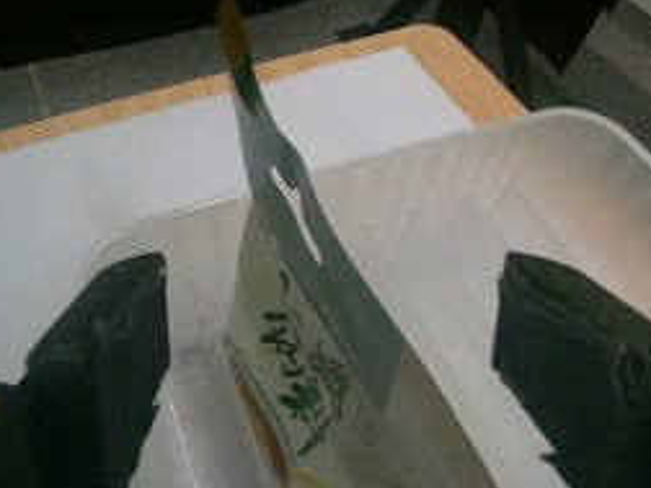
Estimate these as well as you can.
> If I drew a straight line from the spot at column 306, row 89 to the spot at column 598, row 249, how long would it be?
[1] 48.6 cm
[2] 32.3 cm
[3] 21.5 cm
3
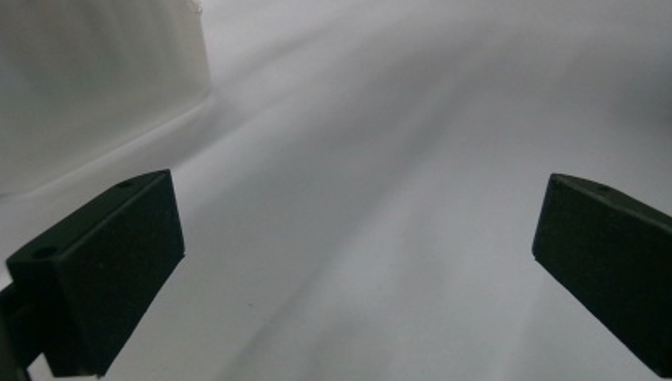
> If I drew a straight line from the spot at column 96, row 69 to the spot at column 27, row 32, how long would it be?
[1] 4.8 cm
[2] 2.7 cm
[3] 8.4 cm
2
